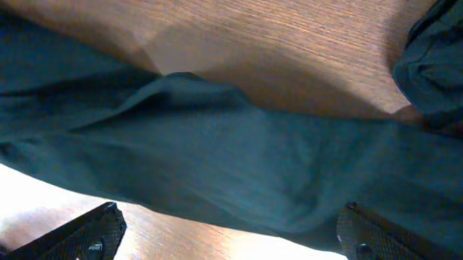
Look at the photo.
Prompt: After flipping this image so left swaps with right, is the dark fabric at (428,68) on the left or right?
(a) left
(b) right
Response: (a) left

Prompt: Which way should the dark fabric at (428,68) be pushed to move it toward the middle of the photo, right or left?
(a) right
(b) left
Response: (b) left

